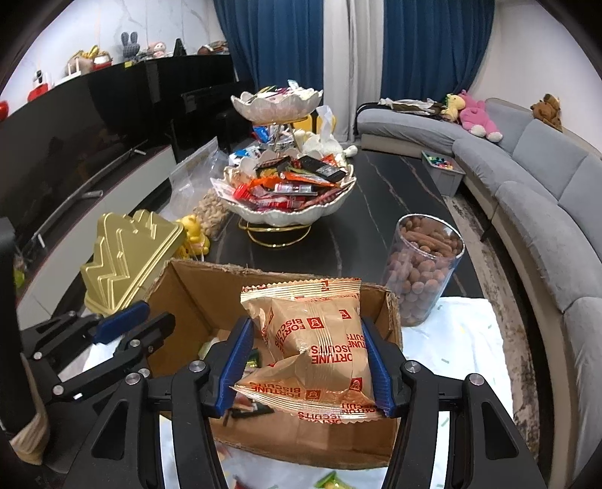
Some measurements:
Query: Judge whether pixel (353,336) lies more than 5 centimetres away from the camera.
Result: yes
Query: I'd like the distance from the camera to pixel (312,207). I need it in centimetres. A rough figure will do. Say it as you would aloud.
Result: thirty-six centimetres
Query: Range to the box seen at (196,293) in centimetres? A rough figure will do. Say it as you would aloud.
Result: twenty-six centimetres
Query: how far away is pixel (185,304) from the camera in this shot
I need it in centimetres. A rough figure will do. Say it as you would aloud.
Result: twenty-six centimetres
